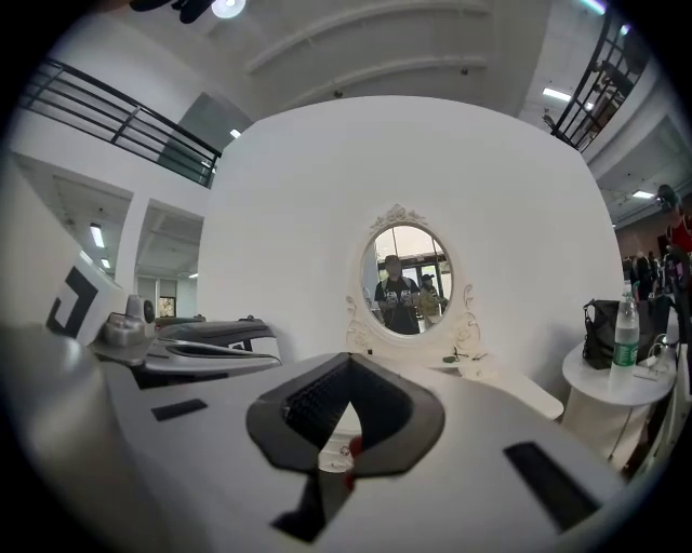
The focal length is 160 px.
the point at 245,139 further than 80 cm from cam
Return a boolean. True
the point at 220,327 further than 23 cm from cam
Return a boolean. True
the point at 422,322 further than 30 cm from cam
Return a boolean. True
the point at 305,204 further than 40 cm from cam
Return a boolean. True
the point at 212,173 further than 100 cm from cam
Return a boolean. True
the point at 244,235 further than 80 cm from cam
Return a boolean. True
